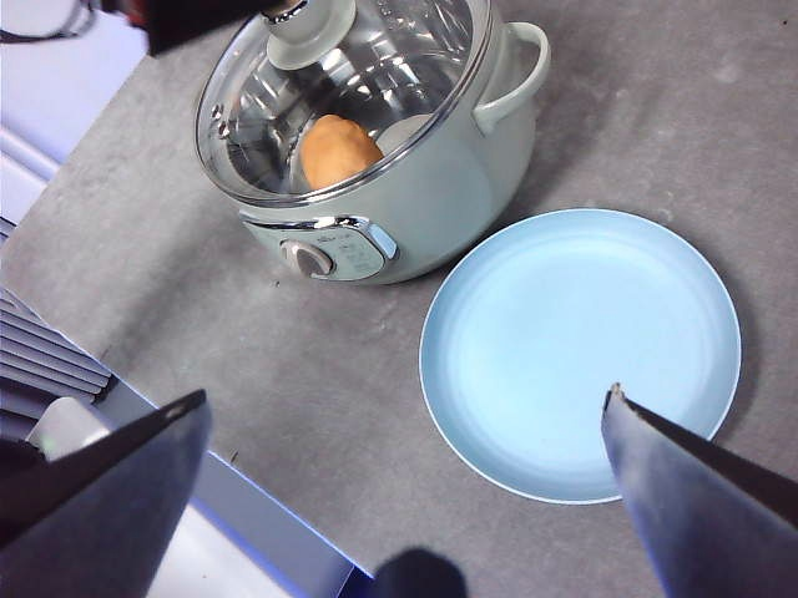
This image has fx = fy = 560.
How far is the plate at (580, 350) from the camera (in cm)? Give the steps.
Actual size ≈ 20.1 cm
Opposite edges: (444, 439), (710, 265)
Size in pixels = √((710 - 444)² + (439 - 265)²) = 318 px
Distance from the camera = focal length × actual size / size in pixels = 560 × 20.1 / 318 = 35.4 cm
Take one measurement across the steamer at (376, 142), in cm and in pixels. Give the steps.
Actual size ≈ 26.8 cm
Opposite edges: (195, 142), (533, 142)
Size in pixels = 533 - 195 = 338 px
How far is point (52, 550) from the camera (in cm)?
7.9
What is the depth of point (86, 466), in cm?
9.1
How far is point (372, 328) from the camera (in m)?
0.466
